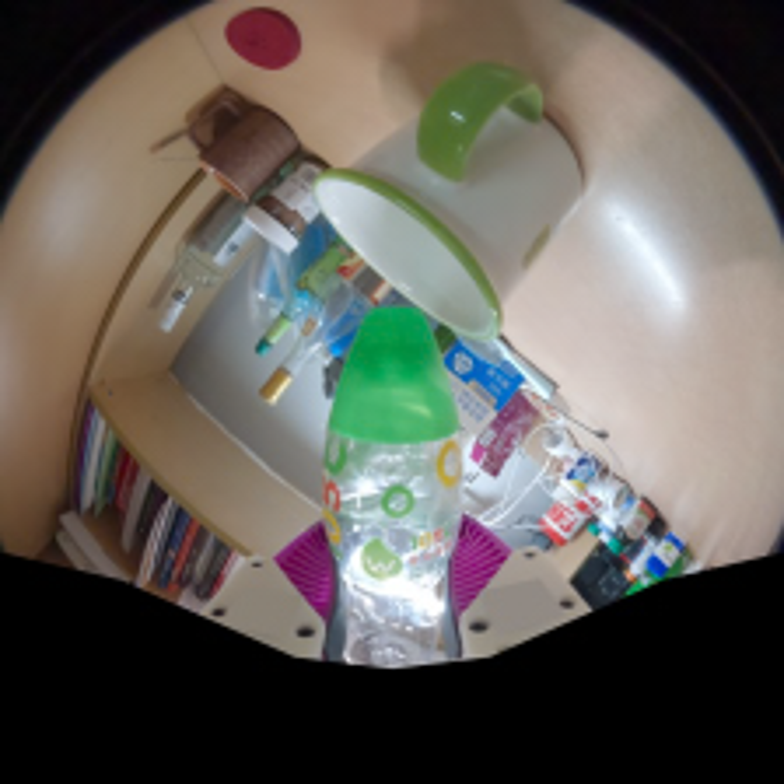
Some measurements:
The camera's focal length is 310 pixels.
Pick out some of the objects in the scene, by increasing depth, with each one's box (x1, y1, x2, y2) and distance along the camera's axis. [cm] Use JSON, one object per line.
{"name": "book", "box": [136, 483, 168, 550], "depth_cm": 32.8}
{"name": "clear glass bottle", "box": [158, 196, 259, 332], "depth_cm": 33.8}
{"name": "book", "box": [158, 511, 189, 588], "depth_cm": 34.1}
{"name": "book", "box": [168, 518, 200, 592], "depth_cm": 35.0}
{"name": "book", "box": [178, 528, 210, 588], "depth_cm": 37.1}
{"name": "book", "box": [196, 539, 231, 598], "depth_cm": 38.2}
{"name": "white cable", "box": [483, 424, 550, 522], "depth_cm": 74.3}

